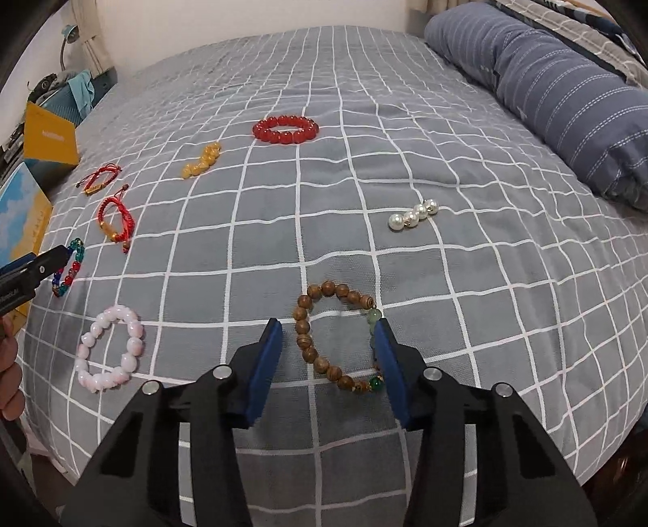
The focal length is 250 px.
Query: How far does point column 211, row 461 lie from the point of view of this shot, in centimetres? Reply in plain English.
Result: Point column 211, row 461 has a depth from the camera of 4.1 centimetres.
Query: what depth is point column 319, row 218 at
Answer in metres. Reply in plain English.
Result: Point column 319, row 218 is at a depth of 0.177 metres.
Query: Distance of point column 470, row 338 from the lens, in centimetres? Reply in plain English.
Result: From where the picture was taken, point column 470, row 338 is about 12.9 centimetres away.
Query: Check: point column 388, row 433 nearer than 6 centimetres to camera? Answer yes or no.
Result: no
